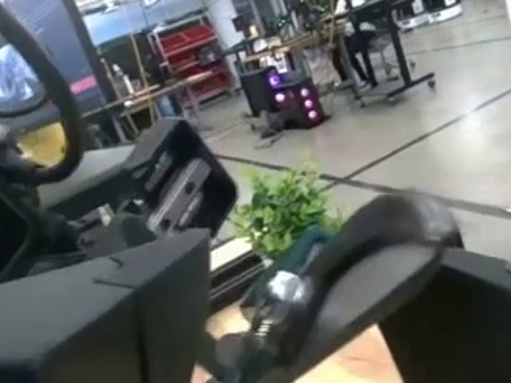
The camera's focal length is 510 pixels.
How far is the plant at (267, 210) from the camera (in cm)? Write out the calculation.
Physical size ≈ 9.5 cm
Edge pixels: (236, 226), (320, 186)
Apparent size = √((320 - 236)² + (226 - 186)²) = 93 px
Distance from the camera = focal length · physical size / apparent size = 510 · 9.5 / 93 = 52.1 cm
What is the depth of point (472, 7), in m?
5.625
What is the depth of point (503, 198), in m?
2.341
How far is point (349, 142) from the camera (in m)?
3.899
